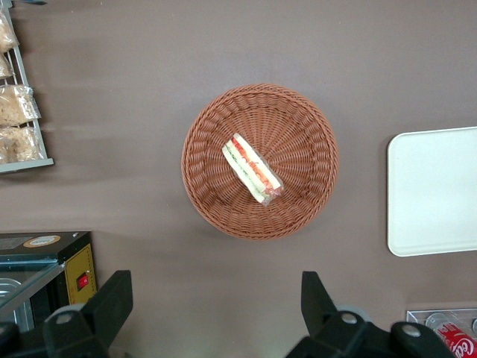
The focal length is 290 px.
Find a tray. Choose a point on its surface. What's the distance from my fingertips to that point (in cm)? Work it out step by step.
Where the fingertips would meet: pixel (219, 275), depth ≈ 16.3 cm
Tray: pixel (433, 163), depth ≈ 59.1 cm
Ahead = object depth - fingertip depth = 59.1 - 16.3 = 42.8 cm
Right of the fingertips ≈ 40.9 cm
Down from the fingertips ≈ -9.2 cm
Straight-line distance = √(ahead² + right² + down²) = √(42.8² + 40.9² + (-9.2)²) = 59.9 cm
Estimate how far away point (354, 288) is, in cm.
64.2
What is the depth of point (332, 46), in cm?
55.3
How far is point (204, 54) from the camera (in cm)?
55.4
